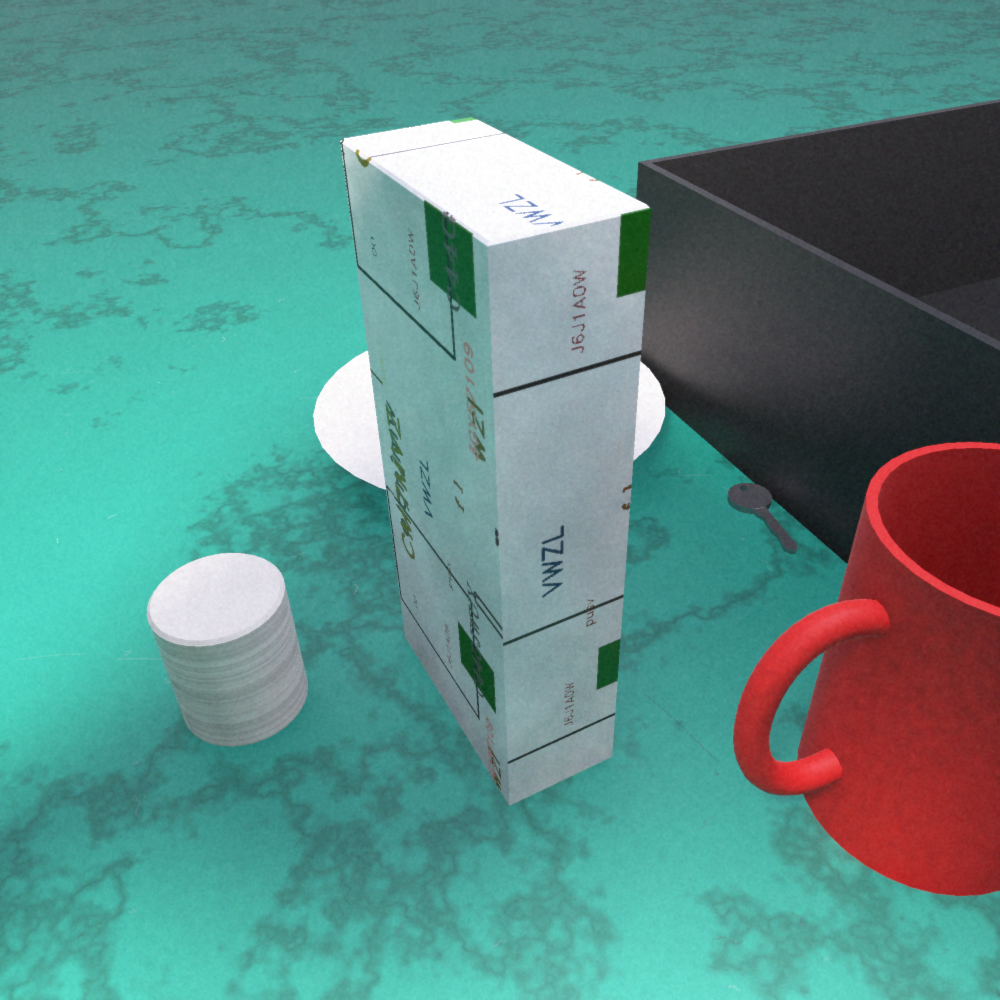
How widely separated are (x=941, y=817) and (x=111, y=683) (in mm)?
290

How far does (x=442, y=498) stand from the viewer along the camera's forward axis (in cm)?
26.3

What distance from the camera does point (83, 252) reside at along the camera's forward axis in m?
0.705

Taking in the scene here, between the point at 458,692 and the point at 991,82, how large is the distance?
1.078 metres

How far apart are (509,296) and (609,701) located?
153 millimetres

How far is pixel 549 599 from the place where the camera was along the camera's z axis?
0.830 ft

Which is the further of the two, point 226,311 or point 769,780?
point 226,311

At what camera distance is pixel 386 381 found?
0.277 metres

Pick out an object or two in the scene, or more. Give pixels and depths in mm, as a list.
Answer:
- box [504, 427]: 212 mm
- cylinder [229, 647]: 294 mm

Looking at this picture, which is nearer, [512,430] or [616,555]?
[512,430]

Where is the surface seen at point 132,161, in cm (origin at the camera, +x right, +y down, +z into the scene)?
(-36.3, -33.4, 89.4)

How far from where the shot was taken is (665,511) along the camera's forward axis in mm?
424

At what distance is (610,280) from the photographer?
204 millimetres

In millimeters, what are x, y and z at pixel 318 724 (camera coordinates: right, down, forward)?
(-66, 82, 330)

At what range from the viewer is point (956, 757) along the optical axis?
9.37 inches

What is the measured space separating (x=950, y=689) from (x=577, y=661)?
101mm

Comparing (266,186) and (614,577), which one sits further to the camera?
(266,186)

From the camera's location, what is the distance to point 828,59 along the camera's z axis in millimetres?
1158
